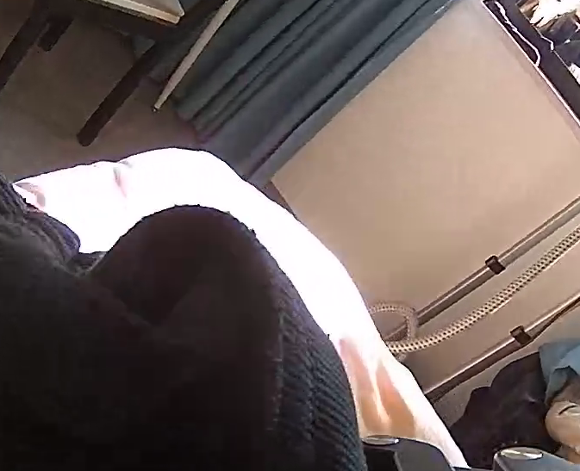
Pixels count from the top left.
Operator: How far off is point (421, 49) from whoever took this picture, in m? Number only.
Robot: 1.57
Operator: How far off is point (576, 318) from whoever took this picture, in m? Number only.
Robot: 1.48
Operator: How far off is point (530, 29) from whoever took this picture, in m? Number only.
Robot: 1.56
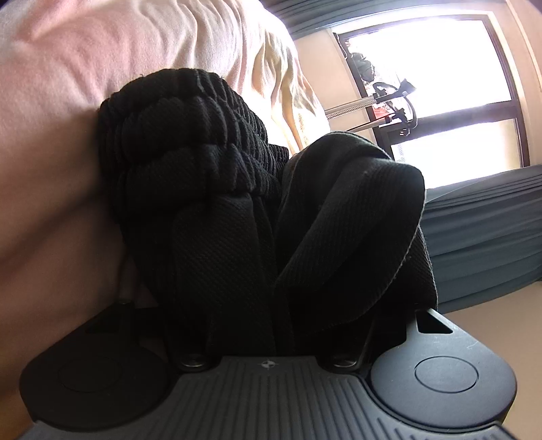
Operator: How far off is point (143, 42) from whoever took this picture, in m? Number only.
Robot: 0.09
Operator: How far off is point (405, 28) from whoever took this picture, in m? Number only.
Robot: 1.21
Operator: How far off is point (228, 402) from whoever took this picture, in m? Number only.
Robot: 0.05
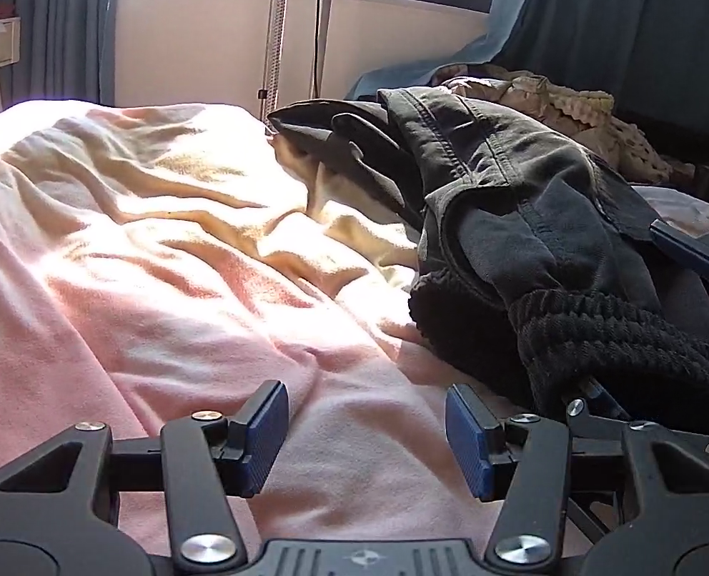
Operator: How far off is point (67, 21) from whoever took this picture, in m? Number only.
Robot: 1.39
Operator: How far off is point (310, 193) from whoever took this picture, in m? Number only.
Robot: 0.46
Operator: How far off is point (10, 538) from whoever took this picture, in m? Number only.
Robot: 0.06
